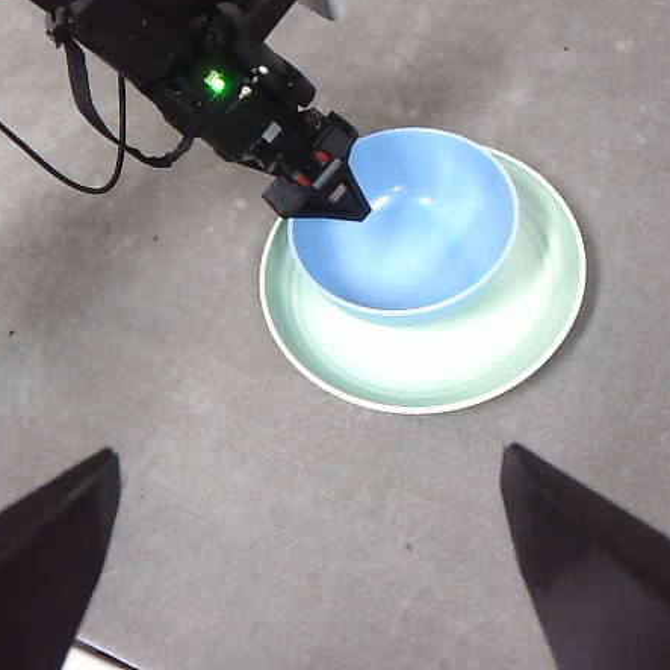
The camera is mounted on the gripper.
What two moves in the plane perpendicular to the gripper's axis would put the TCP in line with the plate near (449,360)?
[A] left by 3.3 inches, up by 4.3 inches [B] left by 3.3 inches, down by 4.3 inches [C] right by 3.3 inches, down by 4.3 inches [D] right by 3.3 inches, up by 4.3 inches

[C] right by 3.3 inches, down by 4.3 inches

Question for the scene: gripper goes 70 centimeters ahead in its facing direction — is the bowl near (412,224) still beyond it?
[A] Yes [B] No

[B] No

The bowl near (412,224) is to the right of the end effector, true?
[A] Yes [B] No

[A] Yes

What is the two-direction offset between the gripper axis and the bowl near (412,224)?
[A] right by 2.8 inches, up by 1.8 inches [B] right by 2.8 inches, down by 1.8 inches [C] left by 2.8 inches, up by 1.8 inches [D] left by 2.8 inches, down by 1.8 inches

[B] right by 2.8 inches, down by 1.8 inches

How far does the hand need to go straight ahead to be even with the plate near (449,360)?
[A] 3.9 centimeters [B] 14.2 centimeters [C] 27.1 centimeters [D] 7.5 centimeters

[C] 27.1 centimeters

